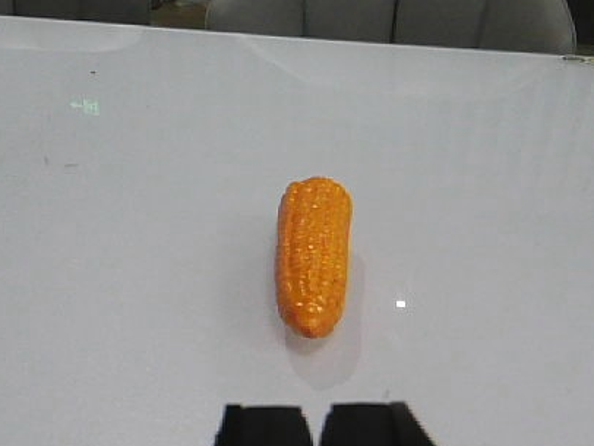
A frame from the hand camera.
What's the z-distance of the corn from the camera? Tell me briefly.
It's about 39.4 cm away.
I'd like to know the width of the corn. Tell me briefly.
Looks like 4.1 cm.
